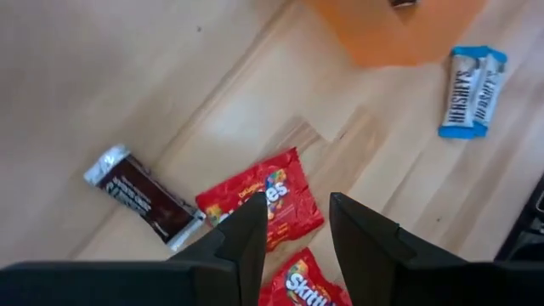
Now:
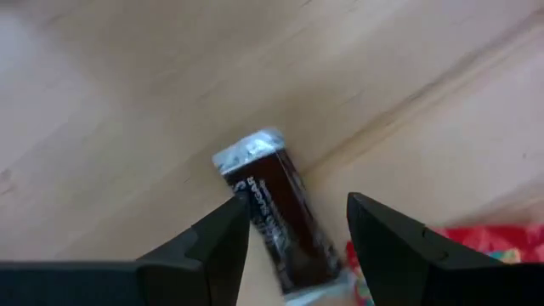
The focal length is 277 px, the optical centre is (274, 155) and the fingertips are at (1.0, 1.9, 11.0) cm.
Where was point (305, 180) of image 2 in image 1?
[154, 169]
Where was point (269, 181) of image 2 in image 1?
[127, 175]
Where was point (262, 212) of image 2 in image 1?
[130, 196]
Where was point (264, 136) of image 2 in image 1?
[115, 150]
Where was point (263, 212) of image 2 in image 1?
[131, 195]
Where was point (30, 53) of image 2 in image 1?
out of view
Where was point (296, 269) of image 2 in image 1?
[166, 221]
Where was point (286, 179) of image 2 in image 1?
[139, 171]
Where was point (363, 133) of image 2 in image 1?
[181, 132]
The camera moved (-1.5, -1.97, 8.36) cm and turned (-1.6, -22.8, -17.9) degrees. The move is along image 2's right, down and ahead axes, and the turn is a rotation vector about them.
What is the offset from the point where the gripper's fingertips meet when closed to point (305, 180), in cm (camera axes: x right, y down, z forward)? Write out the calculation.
Match in image 1: (154, 169)
Lens distortion: small
Corrected for the turn = (154, 169) rotated by (1.6, 22.8, 17.9) degrees = (272, 142)
Disparity in y = 142 - 180 = -38 px
Pixels from centre = 142 - 155 = -13 px
Depth = (focal length * move down - pixels from centre * move ahead) / disparity = (277 * (-1.97) - (-13) * 8.36) / (-38) = (-545.69 - (-108.68)) / (-38) = -437.01 / (-38) = 11.5 cm
Right of the camera = (x - centre x) * depth / focal length = (305 - 274) * 11.5 / 277 = 1.3 cm
Down from the camera = (y - centre y) * depth / focal length = (180 - 155) * 11.5 / 277 = 1.0 cm
From the fingertips = (right, down, depth) - fingertips = (1.3, 1.0, 11.5) - (1.0, 1.9, 11.0) = (0.3, -0.9, 0.5) cm
Between the fingers? maybe
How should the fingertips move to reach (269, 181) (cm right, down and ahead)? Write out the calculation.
Match in image 1: (127, 175)
Lens distortion: small
Corrected for the turn = (127, 175) rotated by (1.6, 22.8, 17.9) degrees = (249, 141)
Disparity in y = 141 - 181 = -40 px
Pixels from centre = 141 - 155 = -14 px
Depth = (focal length * move down - pixels from centre * move ahead) / disparity = (277 * (-1.97) - (-14) * 8.36) / (-40) = (-545.69 - (-117.04)) / (-40) = -428.65 / (-40) = 10.7 cm
Right of the camera = (x - centre x) * depth / focal length = (269 - 274) * 10.7 / 277 = -0.2 cm
Down from the camera = (y - centre y) * depth / focal length = (181 - 155) * 10.7 / 277 = 1.0 cm
From the fingertips = (right, down, depth) - fingertips = (-0.2, 1.0, 10.7) - (1.0, 1.9, 11.0) = (-1.2, -0.9, -0.3) cm
Between the fingers? yes
